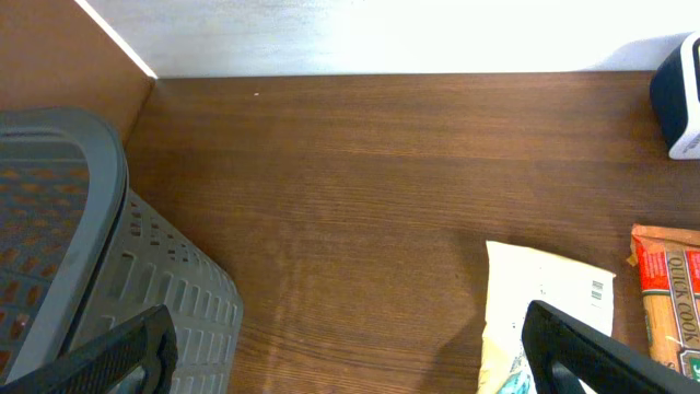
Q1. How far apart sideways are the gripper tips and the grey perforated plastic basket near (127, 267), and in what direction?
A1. Left 13.8cm

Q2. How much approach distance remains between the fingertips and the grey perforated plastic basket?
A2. 10.6cm

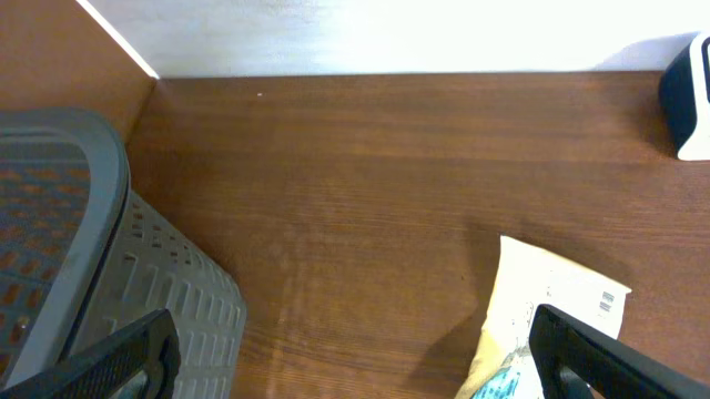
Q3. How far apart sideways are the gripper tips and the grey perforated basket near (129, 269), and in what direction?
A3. Left 14.0cm

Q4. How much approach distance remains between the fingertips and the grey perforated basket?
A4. 10.8cm

